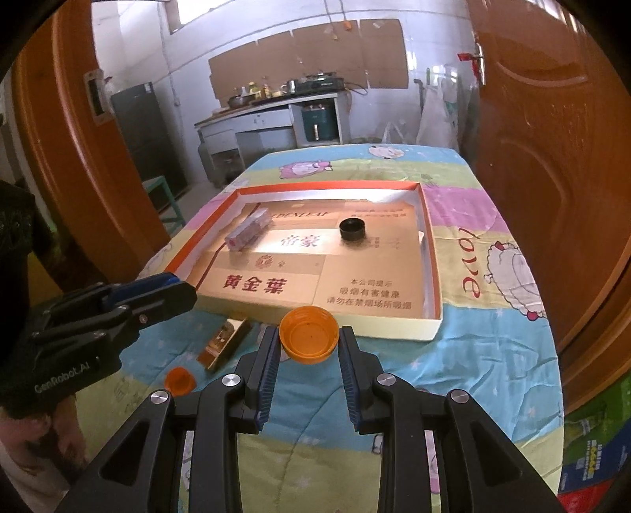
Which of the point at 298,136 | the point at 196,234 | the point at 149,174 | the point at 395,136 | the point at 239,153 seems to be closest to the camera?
the point at 196,234

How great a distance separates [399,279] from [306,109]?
1729mm

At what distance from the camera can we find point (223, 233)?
0.351 metres

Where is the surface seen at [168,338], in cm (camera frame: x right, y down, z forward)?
(-15.6, 7.5, 22.7)

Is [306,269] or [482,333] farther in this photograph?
[306,269]

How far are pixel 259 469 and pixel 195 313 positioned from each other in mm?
179

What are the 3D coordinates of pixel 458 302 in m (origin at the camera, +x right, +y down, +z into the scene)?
(0.138, 0.030, 0.198)

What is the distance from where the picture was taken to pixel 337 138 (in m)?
1.589

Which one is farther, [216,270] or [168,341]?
[216,270]

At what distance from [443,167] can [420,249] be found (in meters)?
0.300

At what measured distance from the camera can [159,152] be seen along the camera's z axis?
2.078m

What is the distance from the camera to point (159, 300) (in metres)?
0.120

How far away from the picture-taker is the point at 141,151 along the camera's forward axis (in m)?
1.859

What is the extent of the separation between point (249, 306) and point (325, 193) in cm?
22.5

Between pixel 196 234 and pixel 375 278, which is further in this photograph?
pixel 196 234

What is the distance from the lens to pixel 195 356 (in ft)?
0.681

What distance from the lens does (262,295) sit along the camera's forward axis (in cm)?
24.8

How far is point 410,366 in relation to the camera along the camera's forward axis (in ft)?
0.540

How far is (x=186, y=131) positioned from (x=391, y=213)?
9.397 feet

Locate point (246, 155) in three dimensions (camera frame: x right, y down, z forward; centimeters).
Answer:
(-54.2, -96.5, 183.7)

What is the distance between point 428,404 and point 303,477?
116 mm

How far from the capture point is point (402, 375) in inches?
6.32

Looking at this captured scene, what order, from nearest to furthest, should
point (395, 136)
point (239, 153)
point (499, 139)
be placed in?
point (499, 139), point (395, 136), point (239, 153)
